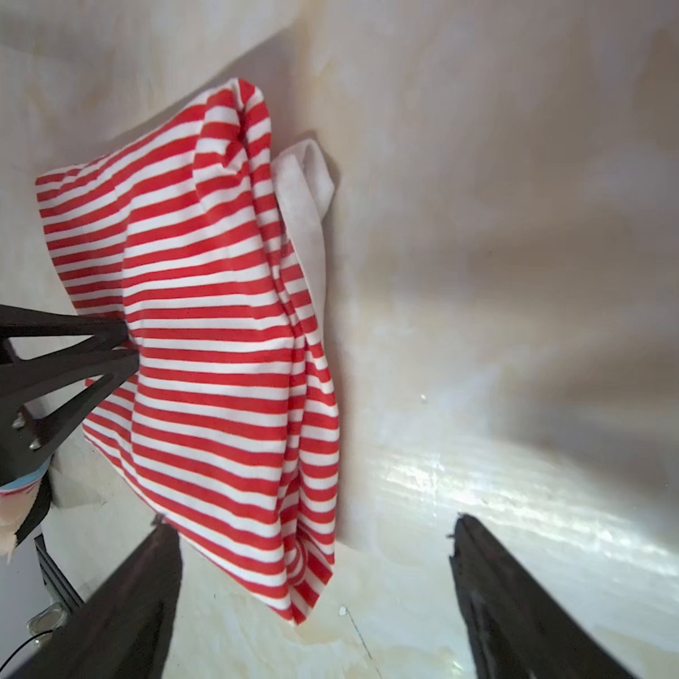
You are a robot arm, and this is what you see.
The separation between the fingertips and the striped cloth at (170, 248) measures 5 inches.
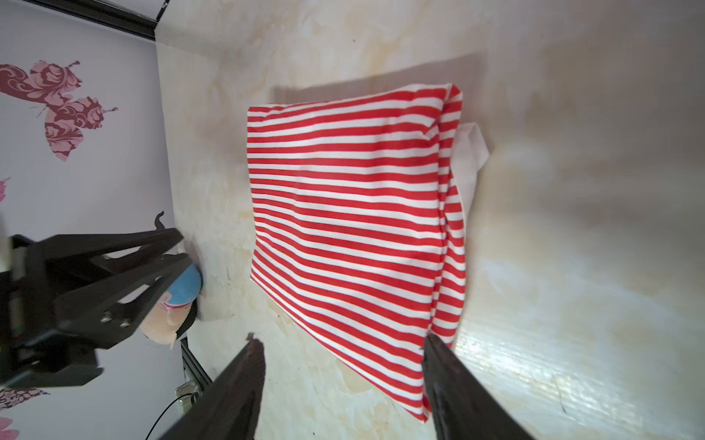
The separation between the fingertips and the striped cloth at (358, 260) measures 4 inches.
